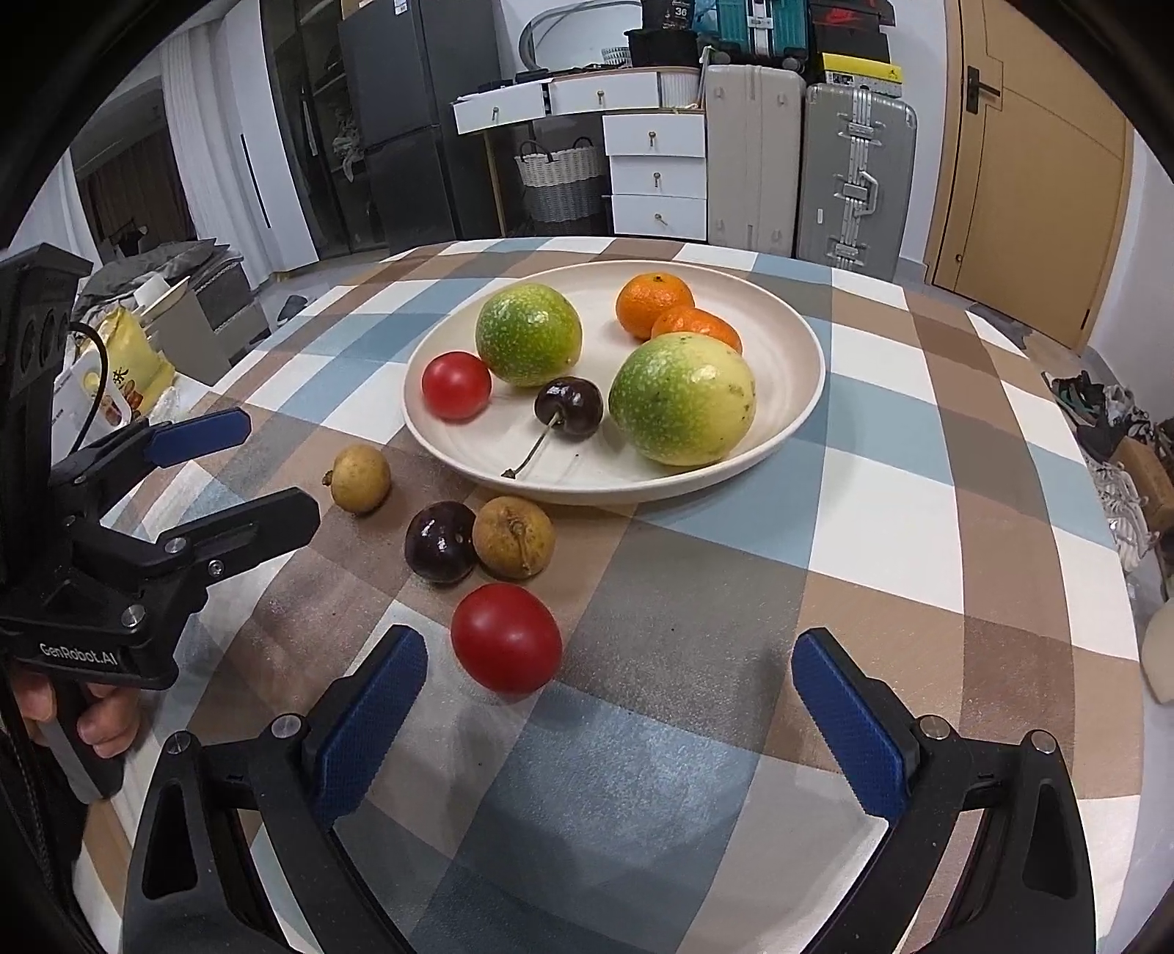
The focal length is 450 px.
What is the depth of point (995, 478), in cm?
15.8
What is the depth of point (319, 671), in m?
0.128
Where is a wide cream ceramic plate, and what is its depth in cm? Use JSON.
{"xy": [601, 468], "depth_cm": 17.4}
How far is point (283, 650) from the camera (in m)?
0.134
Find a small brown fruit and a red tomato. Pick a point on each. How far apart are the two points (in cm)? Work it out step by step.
Small brown fruit: pixel (511, 528), depth ≈ 13.2 cm
Red tomato: pixel (507, 643), depth ≈ 10.8 cm
Gap across the image ≈ 2.8 cm
Depth gap = 13.2 - 10.8 = 2.4 cm
Distance = √(gap across the image² + depth gap²) = √(2.8² + 2.4²) = 3.7 cm
